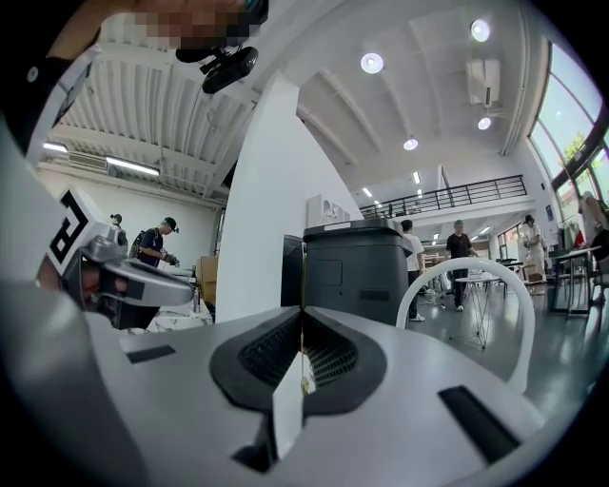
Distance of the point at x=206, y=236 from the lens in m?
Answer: 3.16 m
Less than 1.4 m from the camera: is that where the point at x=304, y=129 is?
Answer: no
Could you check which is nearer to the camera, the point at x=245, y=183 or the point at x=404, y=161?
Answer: the point at x=245, y=183
